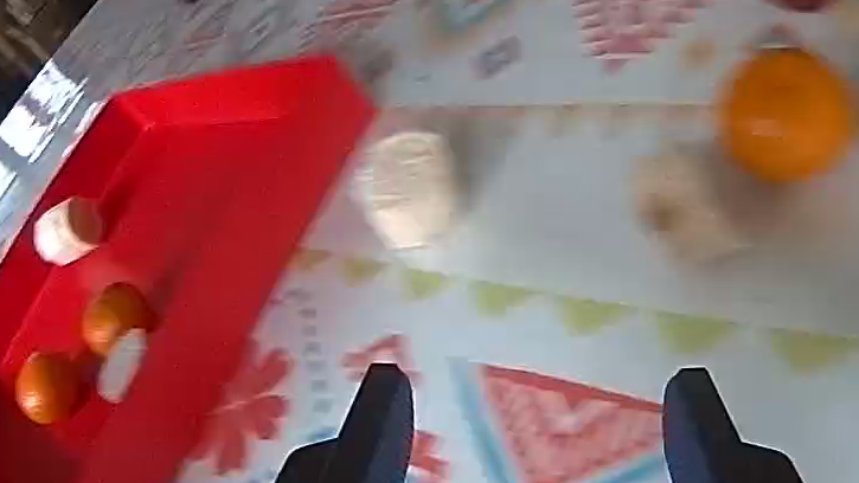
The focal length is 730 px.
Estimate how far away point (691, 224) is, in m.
0.167
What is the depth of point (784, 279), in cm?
17.4
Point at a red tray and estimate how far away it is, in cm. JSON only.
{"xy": [211, 172], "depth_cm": 34.5}
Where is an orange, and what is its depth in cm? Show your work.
Position in the image: (783, 113)
Opposite edges: (736, 68), (831, 163)
Size in pixels = √((831 − 736)² + (163 − 68)²) = 134 px
Actual size ≈ 3.4 cm
Depth = focal length × actual size / size in pixels = 730 × 3.4 / 134 = 18.5 cm
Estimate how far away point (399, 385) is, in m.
0.111
